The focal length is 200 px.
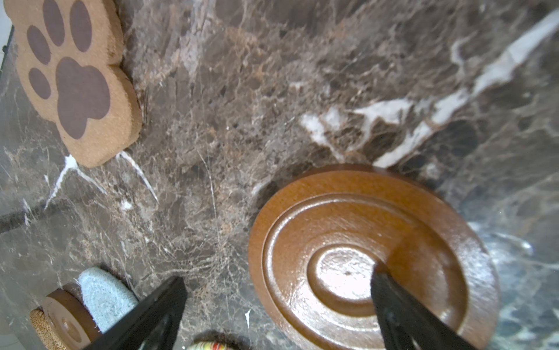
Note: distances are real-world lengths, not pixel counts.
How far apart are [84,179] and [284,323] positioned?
0.198 meters

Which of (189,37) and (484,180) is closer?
(484,180)

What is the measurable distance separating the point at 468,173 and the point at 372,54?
0.184ft

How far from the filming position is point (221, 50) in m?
0.097

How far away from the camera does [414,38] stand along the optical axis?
7.1cm

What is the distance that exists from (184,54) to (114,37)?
0.154ft

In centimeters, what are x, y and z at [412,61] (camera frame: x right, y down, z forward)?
(4.9, -3.9, 7.2)

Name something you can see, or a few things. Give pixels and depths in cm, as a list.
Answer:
- glossy brown disc (332,224): 9.1 cm

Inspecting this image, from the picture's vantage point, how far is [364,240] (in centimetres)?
8.8

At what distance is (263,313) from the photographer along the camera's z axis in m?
0.136

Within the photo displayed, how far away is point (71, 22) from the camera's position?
4.70 inches

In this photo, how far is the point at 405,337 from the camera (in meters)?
0.078

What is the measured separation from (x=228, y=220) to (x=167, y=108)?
7.4 cm

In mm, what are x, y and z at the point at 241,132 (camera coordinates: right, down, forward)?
(-20, -20, 105)

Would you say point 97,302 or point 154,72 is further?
point 97,302

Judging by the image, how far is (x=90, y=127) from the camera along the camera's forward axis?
0.139 meters

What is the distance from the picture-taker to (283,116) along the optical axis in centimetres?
9.5

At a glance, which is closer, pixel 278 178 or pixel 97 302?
pixel 278 178
